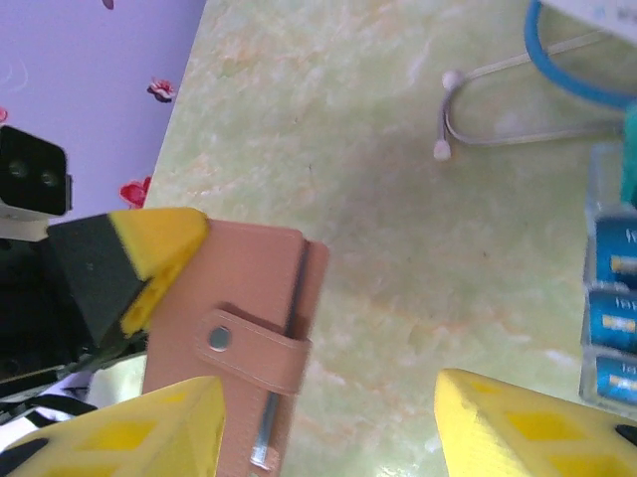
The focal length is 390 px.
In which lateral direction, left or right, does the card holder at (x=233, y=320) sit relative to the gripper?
Left

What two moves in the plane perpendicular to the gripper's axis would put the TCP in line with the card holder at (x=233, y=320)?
Left by 3.9 centimetres, down by 2.8 centimetres

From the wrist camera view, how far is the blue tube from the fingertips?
22.5 centimetres

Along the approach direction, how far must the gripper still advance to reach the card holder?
6.6 centimetres

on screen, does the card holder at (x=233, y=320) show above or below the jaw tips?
Above

